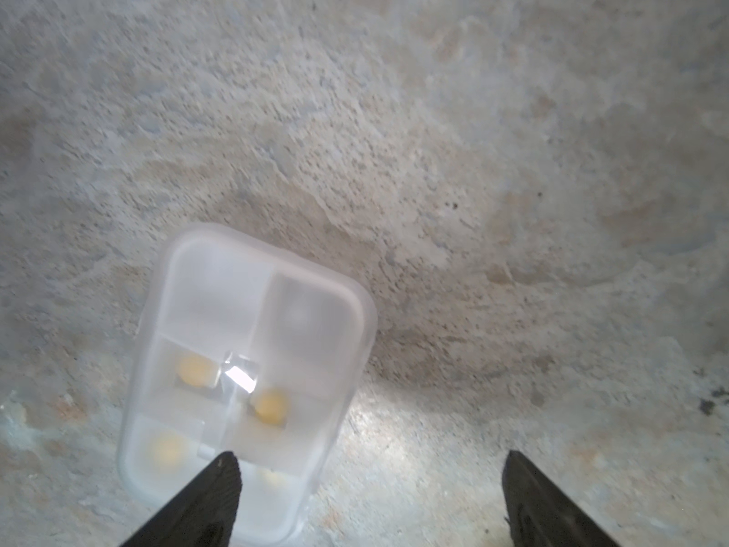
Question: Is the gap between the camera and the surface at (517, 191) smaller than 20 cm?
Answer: Yes.

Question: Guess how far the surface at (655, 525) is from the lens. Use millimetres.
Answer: It's roughly 116 mm from the lens.

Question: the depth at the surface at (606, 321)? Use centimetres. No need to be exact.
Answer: The depth is 11 cm.

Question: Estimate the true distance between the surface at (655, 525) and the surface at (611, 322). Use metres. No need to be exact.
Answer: They're about 0.08 m apart.

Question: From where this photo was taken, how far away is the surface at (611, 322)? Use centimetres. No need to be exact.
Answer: About 11 cm.

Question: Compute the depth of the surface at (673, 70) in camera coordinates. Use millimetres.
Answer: Depth: 98 mm.

